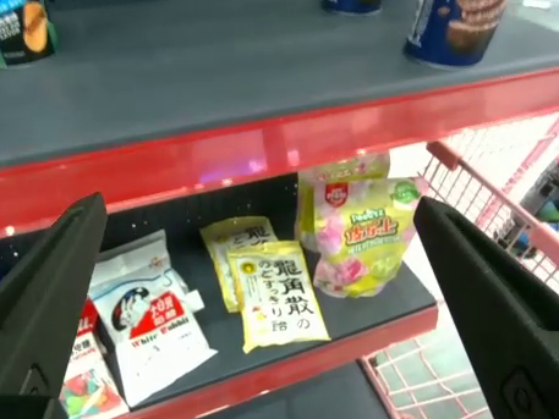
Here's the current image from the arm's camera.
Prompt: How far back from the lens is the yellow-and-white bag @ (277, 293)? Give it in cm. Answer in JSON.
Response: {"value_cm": 63.9}

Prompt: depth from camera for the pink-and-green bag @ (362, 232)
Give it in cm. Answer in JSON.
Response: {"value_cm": 59.4}

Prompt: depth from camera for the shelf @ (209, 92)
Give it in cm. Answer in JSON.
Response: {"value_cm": 30.3}

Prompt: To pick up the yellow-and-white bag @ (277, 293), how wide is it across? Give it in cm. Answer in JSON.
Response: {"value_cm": 12.4}

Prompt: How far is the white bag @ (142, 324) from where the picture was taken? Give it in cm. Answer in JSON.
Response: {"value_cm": 58.2}

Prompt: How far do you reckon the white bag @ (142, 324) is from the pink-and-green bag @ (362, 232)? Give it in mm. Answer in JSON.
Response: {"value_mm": 348}

